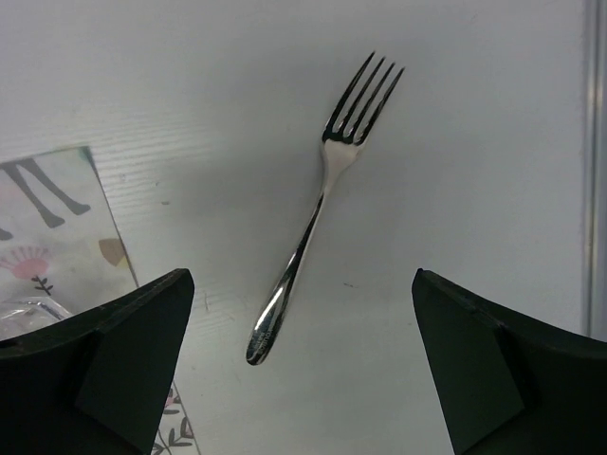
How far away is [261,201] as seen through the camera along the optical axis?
0.214 metres

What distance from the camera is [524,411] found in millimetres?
73

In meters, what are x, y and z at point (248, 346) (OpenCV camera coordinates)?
(-0.032, 0.075, 0.232)

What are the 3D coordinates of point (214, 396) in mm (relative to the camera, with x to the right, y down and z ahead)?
(-54, 108, 235)

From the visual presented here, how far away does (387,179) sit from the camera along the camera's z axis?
0.227m

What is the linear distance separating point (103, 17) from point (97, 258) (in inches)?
4.78

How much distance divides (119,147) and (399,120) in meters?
0.157

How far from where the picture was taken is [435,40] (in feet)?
0.705

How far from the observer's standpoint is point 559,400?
6.3 cm

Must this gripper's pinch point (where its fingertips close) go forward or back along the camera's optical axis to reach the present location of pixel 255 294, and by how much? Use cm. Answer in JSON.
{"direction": "forward", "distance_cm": 7.6}

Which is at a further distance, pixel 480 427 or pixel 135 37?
pixel 135 37

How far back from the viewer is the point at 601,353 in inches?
2.55

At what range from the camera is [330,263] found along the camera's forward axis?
0.232 meters

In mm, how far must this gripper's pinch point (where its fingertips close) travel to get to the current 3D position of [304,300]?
88

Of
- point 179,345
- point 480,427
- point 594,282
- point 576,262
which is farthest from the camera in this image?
point 594,282

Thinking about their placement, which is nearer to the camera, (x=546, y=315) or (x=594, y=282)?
(x=546, y=315)

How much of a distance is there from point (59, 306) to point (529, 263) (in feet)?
0.995

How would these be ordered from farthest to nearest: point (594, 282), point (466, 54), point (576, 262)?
point (594, 282), point (576, 262), point (466, 54)

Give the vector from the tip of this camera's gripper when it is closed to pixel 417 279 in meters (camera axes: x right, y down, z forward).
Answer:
(0.045, 0.000, -0.006)

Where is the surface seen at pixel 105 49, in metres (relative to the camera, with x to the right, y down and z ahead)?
(-0.095, -0.086, 0.181)

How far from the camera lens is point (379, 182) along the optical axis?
227 mm

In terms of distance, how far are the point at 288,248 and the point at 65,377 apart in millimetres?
157

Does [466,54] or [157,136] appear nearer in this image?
[157,136]

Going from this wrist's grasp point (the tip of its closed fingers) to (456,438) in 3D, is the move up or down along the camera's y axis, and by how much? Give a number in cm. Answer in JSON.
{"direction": "down", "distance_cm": 4.1}

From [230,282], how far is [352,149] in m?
0.105

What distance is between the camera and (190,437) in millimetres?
237

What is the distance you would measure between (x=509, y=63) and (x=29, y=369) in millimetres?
271
